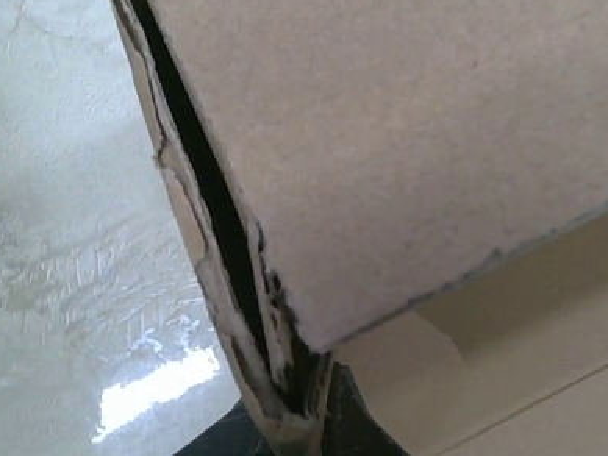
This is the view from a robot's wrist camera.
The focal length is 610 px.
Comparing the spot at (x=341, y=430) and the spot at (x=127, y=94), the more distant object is the spot at (x=127, y=94).
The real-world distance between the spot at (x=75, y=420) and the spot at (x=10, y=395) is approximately 2.8 cm.
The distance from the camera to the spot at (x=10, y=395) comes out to 23.9 cm.
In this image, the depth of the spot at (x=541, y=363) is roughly 22.5 cm.
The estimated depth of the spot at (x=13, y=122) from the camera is 26.4 cm.
